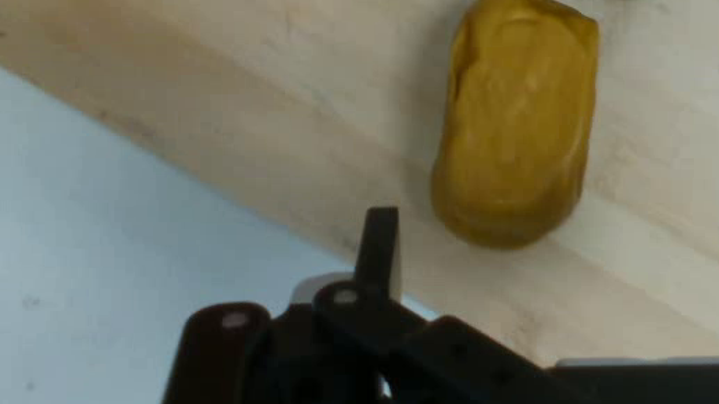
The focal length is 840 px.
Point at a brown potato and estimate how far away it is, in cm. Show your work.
Position in the image: (516, 115)
Endpoints: (446, 108), (590, 130)
Span in the image = √((590 − 446)² + (130 − 108)²) = 146 px
Real span ≈ 4.9 cm
Depth = focal length × real span / span in the image = 840 × 4.9 / 146 = 28.2 cm
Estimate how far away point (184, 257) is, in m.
0.315
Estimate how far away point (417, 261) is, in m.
0.316
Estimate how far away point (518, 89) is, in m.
0.279
